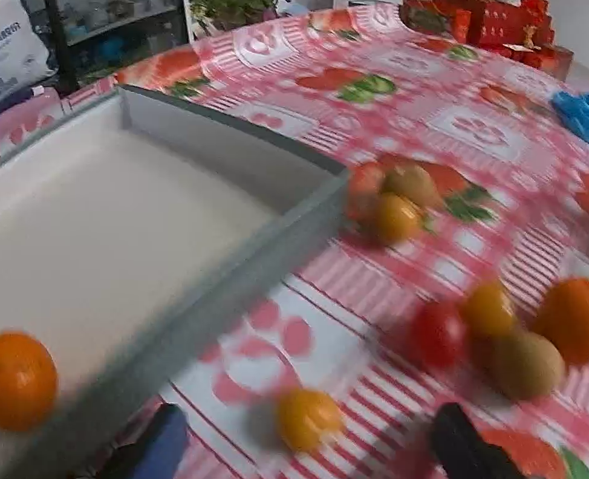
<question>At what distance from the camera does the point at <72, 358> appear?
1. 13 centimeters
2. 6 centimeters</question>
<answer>1. 13 centimeters</answer>
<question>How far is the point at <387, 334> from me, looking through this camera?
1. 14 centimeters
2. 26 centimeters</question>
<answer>1. 14 centimeters</answer>
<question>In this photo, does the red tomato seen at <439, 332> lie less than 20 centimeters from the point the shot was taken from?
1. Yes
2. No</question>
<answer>1. Yes</answer>
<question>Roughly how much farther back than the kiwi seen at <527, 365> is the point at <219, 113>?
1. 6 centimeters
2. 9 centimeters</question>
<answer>2. 9 centimeters</answer>
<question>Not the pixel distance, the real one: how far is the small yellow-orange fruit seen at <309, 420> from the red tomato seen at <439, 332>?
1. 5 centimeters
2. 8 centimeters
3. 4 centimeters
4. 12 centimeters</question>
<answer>1. 5 centimeters</answer>
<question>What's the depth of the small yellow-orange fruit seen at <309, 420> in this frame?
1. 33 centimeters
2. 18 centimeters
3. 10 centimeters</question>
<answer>3. 10 centimeters</answer>
